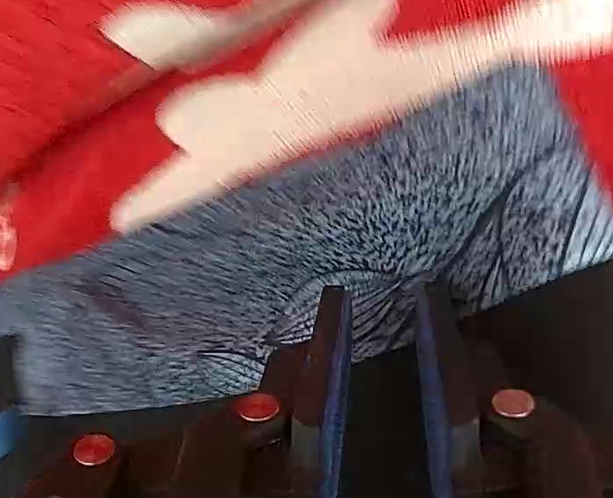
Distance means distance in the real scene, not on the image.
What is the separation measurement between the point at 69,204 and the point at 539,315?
27.1 cm

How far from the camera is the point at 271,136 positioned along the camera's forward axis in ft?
0.684

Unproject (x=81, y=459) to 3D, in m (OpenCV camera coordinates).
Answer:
(-0.034, 0.032, 0.072)

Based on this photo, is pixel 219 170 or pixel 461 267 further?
pixel 219 170

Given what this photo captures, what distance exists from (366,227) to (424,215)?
0.058ft

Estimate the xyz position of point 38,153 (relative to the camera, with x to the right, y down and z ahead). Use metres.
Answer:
(-0.165, -0.051, 0.296)

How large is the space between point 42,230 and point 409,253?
0.882 ft

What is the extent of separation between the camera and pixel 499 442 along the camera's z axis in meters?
0.072

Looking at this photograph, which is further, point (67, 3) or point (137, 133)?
point (137, 133)

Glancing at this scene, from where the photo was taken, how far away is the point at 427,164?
13.4 centimetres

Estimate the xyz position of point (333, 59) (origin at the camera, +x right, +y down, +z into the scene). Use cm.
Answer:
(0.9, -7.1, 19.5)

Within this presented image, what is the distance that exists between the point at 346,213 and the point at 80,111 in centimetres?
16.7

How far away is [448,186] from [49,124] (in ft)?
0.695

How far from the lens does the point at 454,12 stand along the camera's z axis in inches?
6.57

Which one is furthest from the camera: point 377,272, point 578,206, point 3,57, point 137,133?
point 137,133

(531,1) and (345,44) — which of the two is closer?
(531,1)

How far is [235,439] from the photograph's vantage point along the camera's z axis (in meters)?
0.076

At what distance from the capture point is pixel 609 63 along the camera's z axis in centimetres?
13.5

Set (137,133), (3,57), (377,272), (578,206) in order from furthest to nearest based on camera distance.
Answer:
(137,133) > (3,57) > (377,272) > (578,206)

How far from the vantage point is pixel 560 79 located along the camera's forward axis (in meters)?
0.144

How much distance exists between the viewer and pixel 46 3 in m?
0.163

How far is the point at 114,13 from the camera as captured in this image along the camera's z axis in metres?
0.174

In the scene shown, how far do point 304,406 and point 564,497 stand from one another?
4.1 cm
